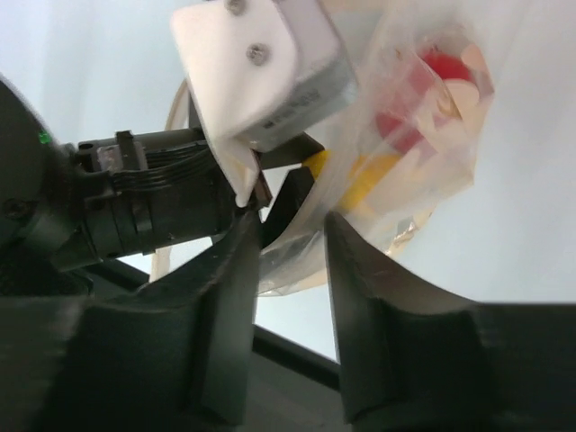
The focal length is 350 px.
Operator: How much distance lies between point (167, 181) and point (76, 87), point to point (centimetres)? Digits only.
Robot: 39.2
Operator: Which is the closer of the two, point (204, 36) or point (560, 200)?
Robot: point (204, 36)
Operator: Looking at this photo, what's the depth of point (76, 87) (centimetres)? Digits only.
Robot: 46.2
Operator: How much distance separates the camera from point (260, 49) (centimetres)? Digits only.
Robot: 12.5
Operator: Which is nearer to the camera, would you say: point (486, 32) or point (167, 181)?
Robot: point (167, 181)
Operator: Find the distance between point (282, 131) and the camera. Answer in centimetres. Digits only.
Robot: 13.8
